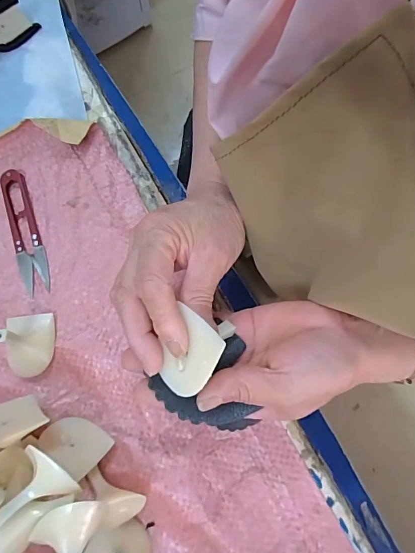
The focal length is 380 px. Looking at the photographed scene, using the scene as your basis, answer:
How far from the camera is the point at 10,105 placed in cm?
36.3

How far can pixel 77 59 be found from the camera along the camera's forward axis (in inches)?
14.60

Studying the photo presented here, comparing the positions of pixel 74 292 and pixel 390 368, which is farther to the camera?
pixel 74 292

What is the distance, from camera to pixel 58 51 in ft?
1.202

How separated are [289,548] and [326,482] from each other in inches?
2.16

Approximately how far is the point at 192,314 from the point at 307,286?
115mm

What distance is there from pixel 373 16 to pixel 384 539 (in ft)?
1.560

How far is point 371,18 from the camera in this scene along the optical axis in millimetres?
172

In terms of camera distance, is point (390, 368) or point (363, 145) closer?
point (363, 145)

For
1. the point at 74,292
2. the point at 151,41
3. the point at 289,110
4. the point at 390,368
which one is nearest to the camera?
the point at 289,110

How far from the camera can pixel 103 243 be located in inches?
13.88

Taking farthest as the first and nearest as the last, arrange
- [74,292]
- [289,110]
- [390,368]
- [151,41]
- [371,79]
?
1. [151,41]
2. [74,292]
3. [390,368]
4. [289,110]
5. [371,79]

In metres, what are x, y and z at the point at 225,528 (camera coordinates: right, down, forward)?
(0.014, 0.189, 0.324)

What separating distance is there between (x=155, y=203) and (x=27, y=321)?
15.0 centimetres

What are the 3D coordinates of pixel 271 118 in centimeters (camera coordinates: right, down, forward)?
(3.6, -9.0, 20.6)

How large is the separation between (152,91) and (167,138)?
0.162 meters

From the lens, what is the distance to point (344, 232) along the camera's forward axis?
224mm

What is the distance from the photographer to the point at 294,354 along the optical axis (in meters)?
0.242

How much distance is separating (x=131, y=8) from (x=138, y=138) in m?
0.760

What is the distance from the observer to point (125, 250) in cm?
35.3

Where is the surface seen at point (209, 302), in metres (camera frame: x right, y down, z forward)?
(0.001, 0.015, 0.249)

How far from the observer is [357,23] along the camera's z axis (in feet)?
0.577
